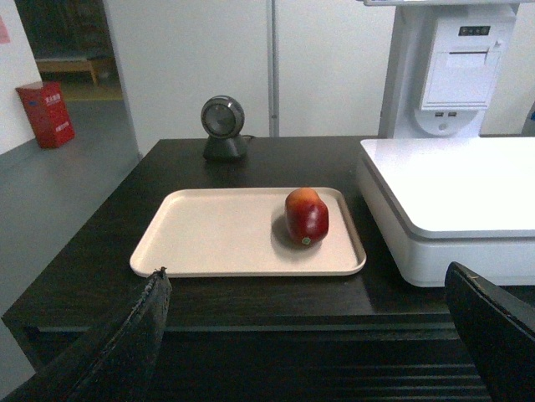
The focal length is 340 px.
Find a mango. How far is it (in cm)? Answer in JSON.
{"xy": [308, 215], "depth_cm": 44.1}
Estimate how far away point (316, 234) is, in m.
0.436
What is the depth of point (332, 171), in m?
0.684
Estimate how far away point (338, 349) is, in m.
0.373
